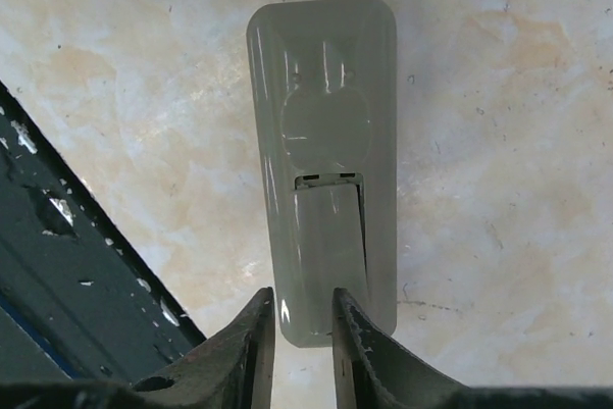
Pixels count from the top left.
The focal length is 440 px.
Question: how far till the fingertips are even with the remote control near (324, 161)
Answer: 1.4 in from the fingertips.

